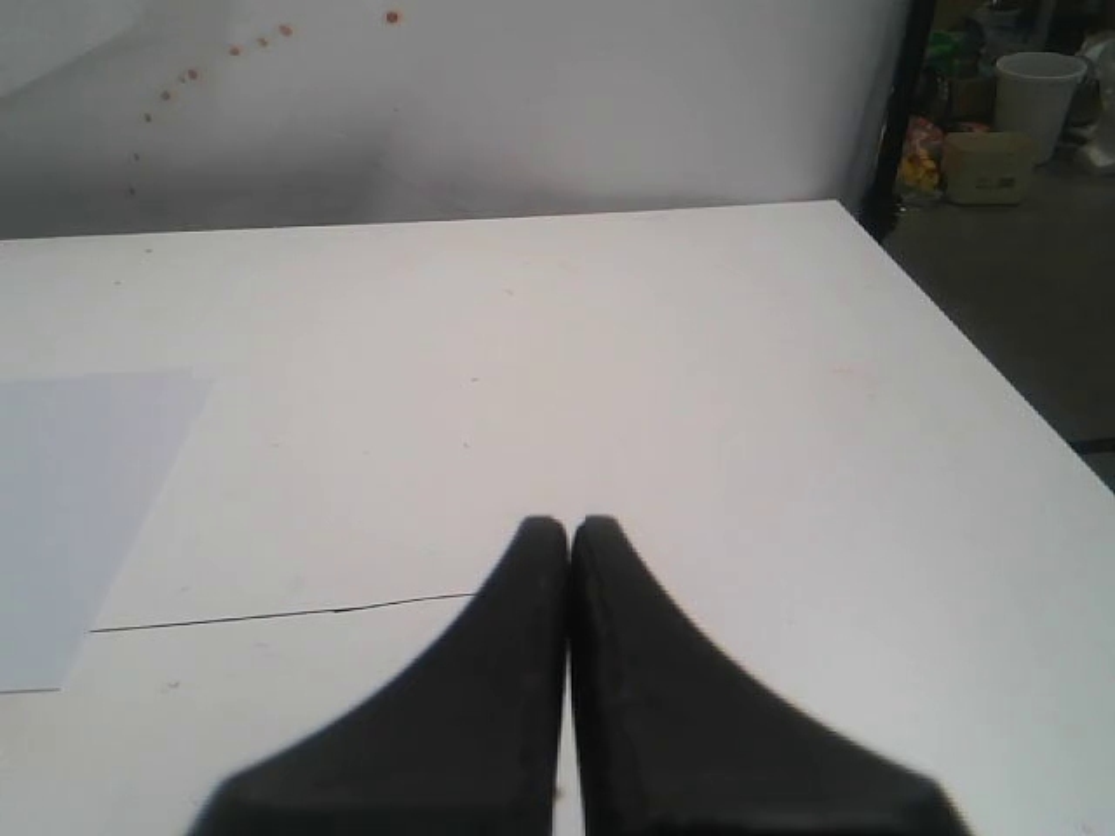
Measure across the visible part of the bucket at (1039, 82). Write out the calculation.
True size ≈ 23.4 cm
Opposite edges: (998, 86), (1067, 114)
Size in pixels = sqrt((1067 - 998)^2 + (114 - 86)^2) = 74 px
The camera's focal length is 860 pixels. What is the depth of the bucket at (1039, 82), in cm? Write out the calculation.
Depth = focal length * true size / size in pixels = 860 * 23.4 / 74 = 271.9 cm
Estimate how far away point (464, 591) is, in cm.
35.6
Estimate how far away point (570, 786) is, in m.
0.287
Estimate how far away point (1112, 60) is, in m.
3.030
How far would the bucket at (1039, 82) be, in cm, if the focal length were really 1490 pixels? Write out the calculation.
Depth = focal length * true size / size in pixels = 1490 * 23.4 / 74 = 471.2 cm
